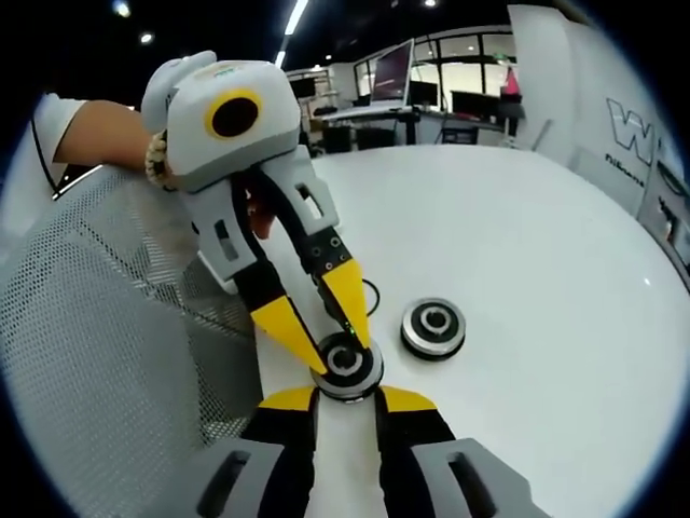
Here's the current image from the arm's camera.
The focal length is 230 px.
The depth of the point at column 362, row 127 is 95.3 inches.
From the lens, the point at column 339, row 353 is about 4.9 inches away.
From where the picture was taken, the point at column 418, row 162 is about 17.1 inches away.
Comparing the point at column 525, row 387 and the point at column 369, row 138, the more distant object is the point at column 369, row 138.
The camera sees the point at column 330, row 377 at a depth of 4.5 inches.
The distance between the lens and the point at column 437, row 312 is 5.4 inches.
